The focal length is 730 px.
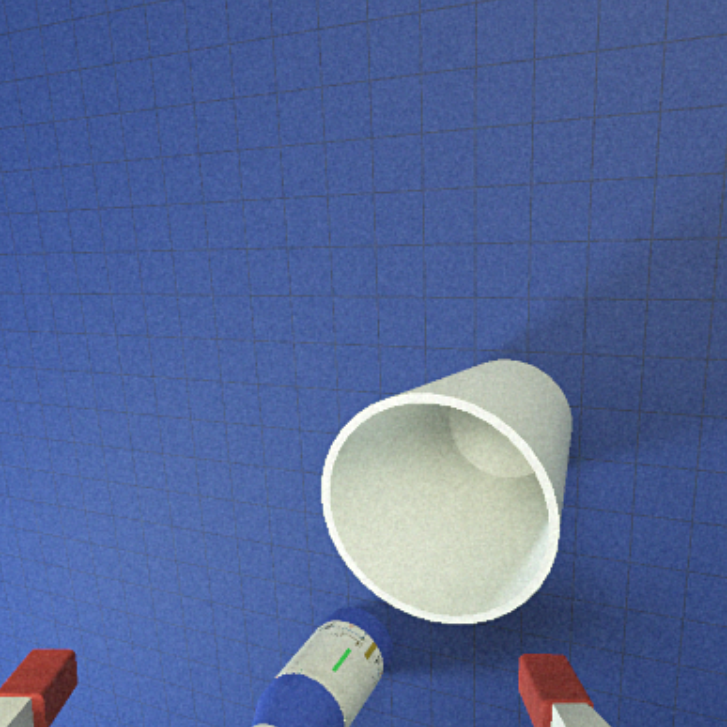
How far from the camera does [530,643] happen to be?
359mm

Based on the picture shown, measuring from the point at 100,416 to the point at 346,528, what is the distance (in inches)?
9.36

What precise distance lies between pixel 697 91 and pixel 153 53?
9.88 inches

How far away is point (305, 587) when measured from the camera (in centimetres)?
40.9

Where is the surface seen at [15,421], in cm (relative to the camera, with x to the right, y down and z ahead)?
(-23.1, 3.9, 47.6)

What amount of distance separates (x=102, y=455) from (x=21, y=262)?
5.01 inches

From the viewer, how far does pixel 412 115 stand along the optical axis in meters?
0.328

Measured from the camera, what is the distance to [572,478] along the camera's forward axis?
0.333 m

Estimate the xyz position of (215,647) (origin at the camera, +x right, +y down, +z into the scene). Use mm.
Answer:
(-94, 179, 449)

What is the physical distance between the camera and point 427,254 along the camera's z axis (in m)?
0.338

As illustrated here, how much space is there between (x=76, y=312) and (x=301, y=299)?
154 millimetres

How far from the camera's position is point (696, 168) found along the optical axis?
0.289m

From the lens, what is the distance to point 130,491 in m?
0.448

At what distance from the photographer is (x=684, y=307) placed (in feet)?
0.985
